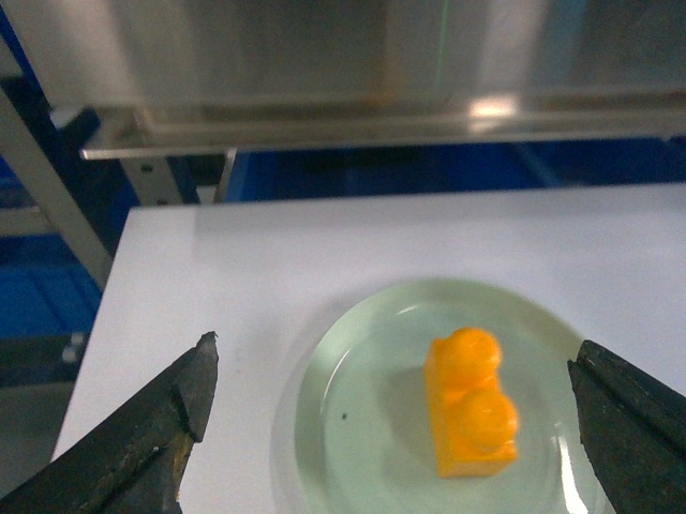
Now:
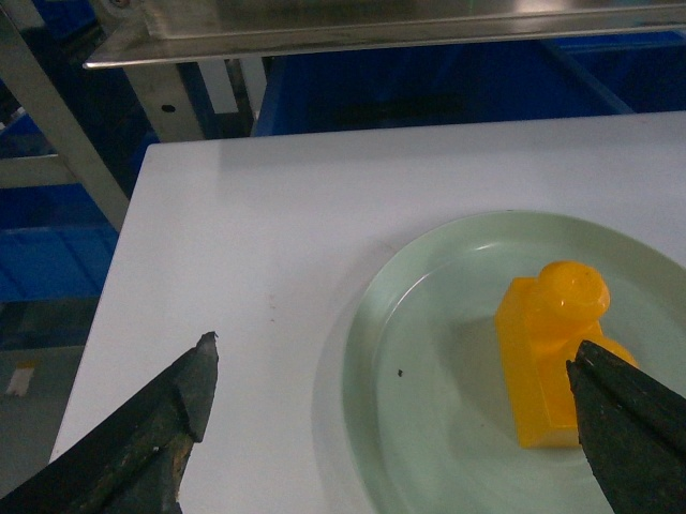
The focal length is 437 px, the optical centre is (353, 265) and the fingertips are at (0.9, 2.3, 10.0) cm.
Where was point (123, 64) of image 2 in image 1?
[116, 153]
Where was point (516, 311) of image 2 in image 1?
[434, 365]
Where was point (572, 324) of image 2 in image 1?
[474, 377]
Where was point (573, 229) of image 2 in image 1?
[489, 294]
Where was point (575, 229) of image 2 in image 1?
[490, 294]
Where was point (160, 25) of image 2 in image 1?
[147, 117]
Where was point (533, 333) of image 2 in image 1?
[447, 383]
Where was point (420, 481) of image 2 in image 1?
[357, 507]
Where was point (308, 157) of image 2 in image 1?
[275, 223]
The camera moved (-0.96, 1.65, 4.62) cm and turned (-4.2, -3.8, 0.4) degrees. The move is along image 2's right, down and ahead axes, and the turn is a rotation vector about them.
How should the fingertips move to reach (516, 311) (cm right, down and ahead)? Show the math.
Match in image 1: (434, 365)
Lens distortion: small
Without the rotation = (434, 365) rotated by (4.2, 3.8, -0.4) degrees = (464, 332)
Shift in x = 464 - 516 = -52 px
Pixels from centre = 464 - 353 = 111 px
Depth = (focal length × move right - pixels from centre × move ahead) / shift = (437 × (-0.96) - 111 × 4.62) / (-52) = (-419.52 - 512.82) / (-52) = -932.34 / (-52) = 17.9 cm
Right of the camera = (x - centre x) × depth / focal length = (516 - 353) × 17.9 / 437 = 6.7 cm
Down from the camera = (y - centre y) × depth / focal length = (311 - 265) × 17.9 / 437 = 1.9 cm
From the fingertips = (right, down, depth) - fingertips = (6.7, 1.9, 17.9) - (0.9, 2.3, 10.0) = (5.8, -0.4, 7.9) cm
Would closing now pinch that exact spot? no
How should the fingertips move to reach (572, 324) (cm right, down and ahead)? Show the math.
Match in image 1: (474, 377)
Lens distortion: small
Without the rotation = (474, 377) rotated by (4.2, 3.8, -0.4) degrees = (504, 344)
Shift in x = 504 - 572 = -68 px
Pixels from centre = 504 - 353 = 151 px
Depth = (focal length × move right - pixels from centre × move ahead) / shift = (437 × (-0.96) - 151 × 4.62) / (-68) = (-419.52 - 697.62) / (-68) = -1117.14 / (-68) = 16.4 cm
Right of the camera = (x - centre x) × depth / focal length = (572 - 353) × 16.4 / 437 = 8.2 cm
Down from the camera = (y - centre y) × depth / focal length = (324 - 265) × 16.4 / 437 = 2.2 cm
From the fingertips = (right, down, depth) - fingertips = (8.2, 2.2, 16.4) - (0.9, 2.3, 10.0) = (7.3, -0.1, 6.4) cm
Would closing now pinch that exact spot? no
